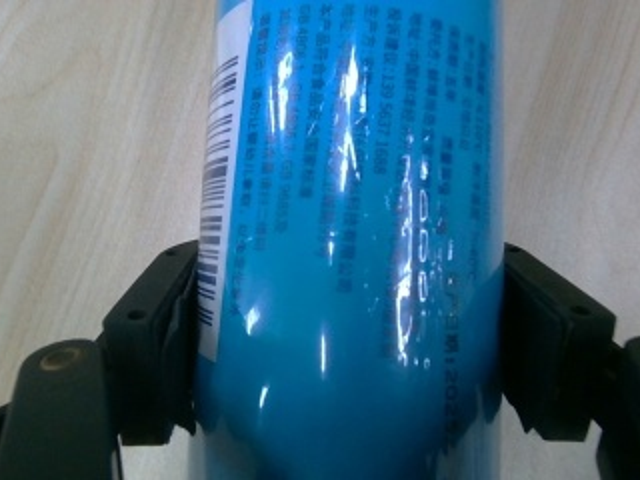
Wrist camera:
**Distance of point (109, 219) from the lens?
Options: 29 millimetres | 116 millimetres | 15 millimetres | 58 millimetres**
116 millimetres

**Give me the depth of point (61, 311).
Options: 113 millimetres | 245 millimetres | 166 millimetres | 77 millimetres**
113 millimetres

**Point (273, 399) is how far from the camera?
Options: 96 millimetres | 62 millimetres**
62 millimetres

